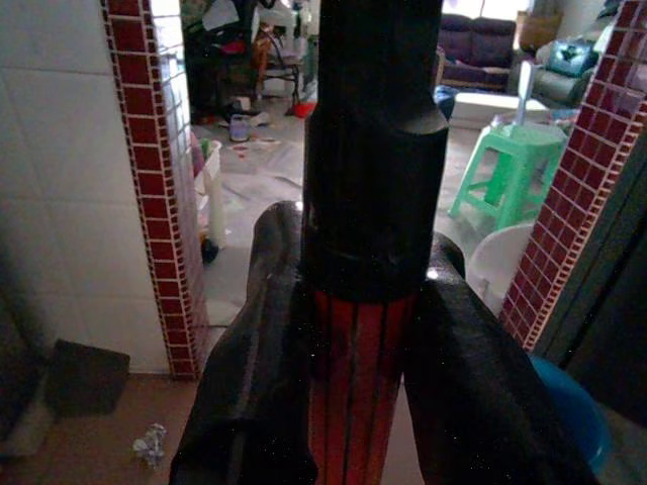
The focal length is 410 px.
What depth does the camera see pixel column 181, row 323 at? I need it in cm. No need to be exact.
92
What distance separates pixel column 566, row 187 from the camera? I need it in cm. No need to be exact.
94
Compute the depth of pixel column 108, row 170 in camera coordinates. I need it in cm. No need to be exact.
73
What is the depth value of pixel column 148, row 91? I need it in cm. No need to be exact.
66
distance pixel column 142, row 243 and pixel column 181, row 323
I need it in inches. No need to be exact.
8
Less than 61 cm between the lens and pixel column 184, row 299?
nope
